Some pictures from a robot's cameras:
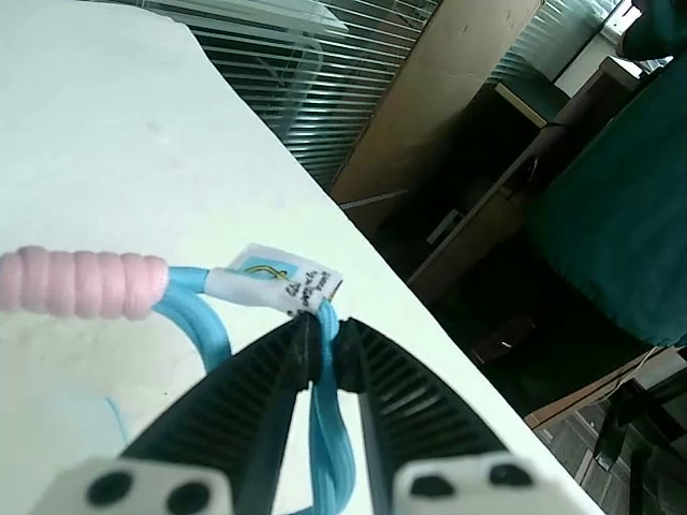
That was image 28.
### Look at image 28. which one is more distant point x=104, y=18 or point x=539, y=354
point x=539, y=354

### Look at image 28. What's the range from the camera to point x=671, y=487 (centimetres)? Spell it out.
one hundred eighty-four centimetres

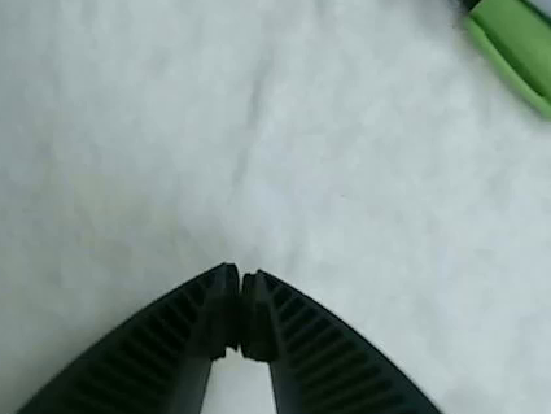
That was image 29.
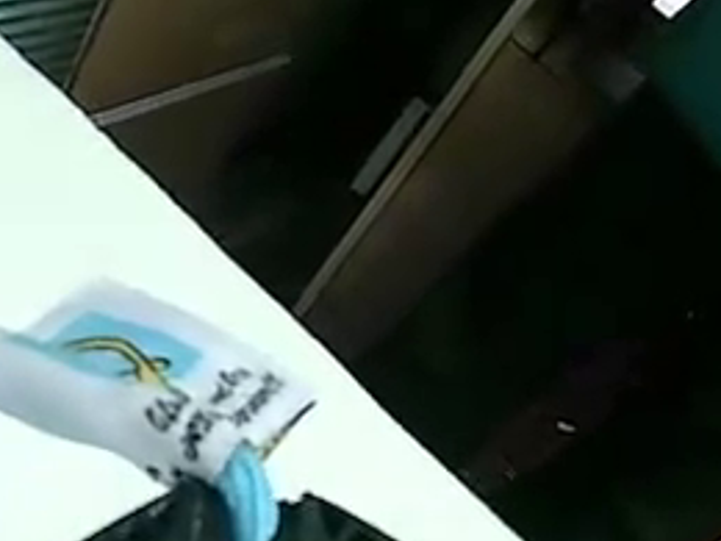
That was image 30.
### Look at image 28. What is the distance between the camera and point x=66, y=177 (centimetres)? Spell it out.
thirty-eight centimetres

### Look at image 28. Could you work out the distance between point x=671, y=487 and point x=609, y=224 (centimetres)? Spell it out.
one hundred fifty-seven centimetres

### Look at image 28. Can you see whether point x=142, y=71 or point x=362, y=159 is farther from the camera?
point x=362, y=159

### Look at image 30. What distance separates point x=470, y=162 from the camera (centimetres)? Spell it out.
one hundred thirty-eight centimetres

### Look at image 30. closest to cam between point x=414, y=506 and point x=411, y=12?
point x=414, y=506

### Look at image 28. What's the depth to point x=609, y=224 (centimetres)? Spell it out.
eighty-five centimetres

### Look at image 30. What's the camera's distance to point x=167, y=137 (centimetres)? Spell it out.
one hundred seventy-four centimetres

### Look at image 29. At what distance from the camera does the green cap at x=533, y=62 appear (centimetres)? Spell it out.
fourteen centimetres

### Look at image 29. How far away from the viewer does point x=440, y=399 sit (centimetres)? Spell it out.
fourteen centimetres

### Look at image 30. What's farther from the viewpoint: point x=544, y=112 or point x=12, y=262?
point x=544, y=112

